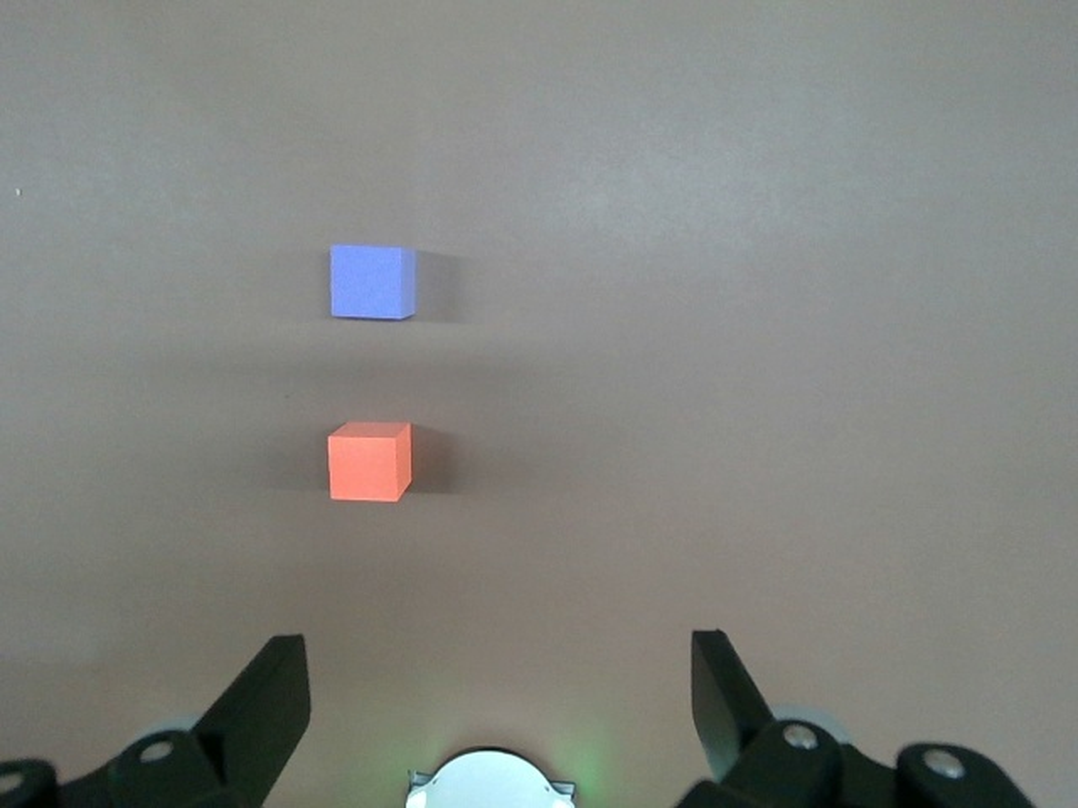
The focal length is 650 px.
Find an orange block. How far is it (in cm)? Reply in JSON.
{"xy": [368, 453], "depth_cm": 58.7}
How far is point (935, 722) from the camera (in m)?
0.696
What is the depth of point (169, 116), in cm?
58.6
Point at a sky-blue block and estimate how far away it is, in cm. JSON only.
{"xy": [373, 278], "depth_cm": 55.3}
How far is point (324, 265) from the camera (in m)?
0.611
